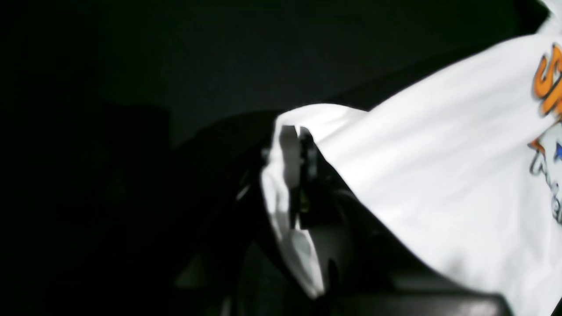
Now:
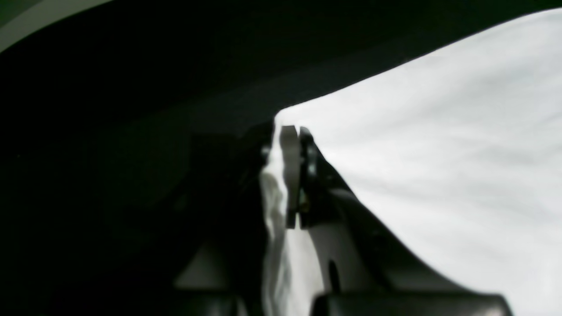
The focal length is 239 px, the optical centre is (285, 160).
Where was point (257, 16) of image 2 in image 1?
out of view
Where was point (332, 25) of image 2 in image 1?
out of view
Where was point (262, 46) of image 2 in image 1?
out of view
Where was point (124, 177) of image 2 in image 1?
out of view
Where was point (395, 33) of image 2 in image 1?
out of view
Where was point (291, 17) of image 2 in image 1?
out of view
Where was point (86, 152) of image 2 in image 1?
out of view
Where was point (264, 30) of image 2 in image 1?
out of view
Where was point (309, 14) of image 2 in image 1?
out of view
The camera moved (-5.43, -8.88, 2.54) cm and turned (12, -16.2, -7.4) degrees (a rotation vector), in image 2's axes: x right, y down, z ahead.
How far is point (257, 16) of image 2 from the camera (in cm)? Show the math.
Same point in image 1: out of view, so can't triangulate
Depth by eye ~ 26.2 cm
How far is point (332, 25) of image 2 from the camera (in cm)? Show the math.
Same point in image 1: out of view, so can't triangulate
Depth by eye ~ 25.1 cm
